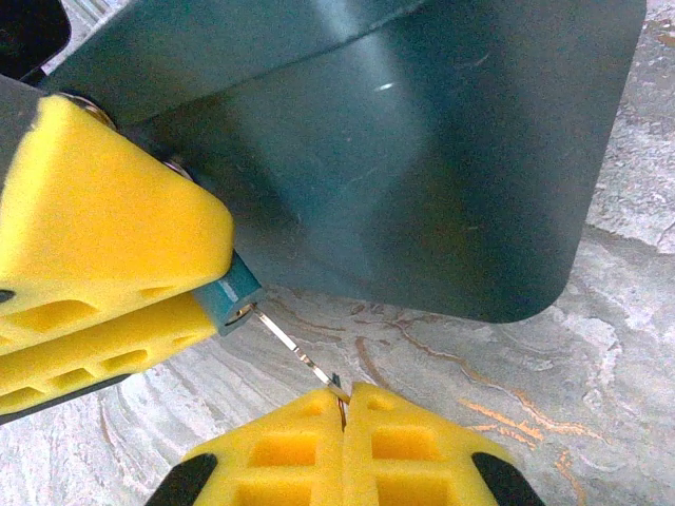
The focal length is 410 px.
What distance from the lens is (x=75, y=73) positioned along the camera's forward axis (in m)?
0.084

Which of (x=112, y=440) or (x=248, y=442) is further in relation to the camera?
(x=112, y=440)

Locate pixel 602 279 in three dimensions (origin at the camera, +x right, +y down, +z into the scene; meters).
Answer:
(0.073, 0.007, 0.114)

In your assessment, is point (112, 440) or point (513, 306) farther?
point (112, 440)

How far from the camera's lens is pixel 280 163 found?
0.260 feet

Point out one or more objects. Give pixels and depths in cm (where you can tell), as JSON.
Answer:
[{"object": "worktop", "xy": [548, 348], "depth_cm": 11.2}, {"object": "key", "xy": [295, 350]}, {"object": "blue box", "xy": [422, 158], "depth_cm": 6.2}]

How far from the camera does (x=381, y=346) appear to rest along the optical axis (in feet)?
0.449

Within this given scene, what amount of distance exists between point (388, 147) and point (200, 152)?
47 millimetres

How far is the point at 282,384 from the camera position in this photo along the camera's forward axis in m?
0.149

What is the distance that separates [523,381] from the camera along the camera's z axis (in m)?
0.111

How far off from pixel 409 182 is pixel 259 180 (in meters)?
0.035

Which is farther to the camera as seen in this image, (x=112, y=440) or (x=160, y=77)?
(x=112, y=440)

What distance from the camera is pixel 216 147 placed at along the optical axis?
0.280 ft

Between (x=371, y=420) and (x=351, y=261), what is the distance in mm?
34

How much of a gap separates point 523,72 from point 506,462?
0.058m

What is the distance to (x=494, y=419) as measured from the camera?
0.362 ft

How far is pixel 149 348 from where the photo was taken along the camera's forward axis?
0.328ft

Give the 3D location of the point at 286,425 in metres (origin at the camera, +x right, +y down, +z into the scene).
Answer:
(-0.009, 0.031, 0.073)
